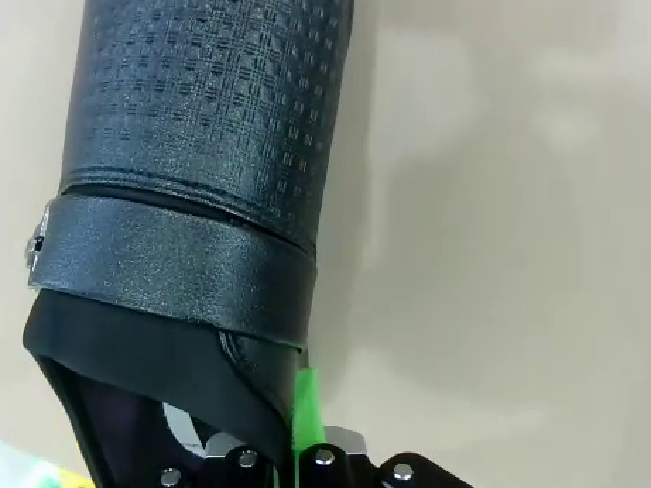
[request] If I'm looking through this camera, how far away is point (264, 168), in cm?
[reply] 10.3 cm.
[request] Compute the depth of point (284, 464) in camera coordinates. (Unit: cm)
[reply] 10.8 cm.
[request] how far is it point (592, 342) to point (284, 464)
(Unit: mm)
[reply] 144 mm.
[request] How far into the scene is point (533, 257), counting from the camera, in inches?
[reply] 7.2 in.
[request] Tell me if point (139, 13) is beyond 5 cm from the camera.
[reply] Yes.
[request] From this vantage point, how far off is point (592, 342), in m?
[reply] 0.189 m.
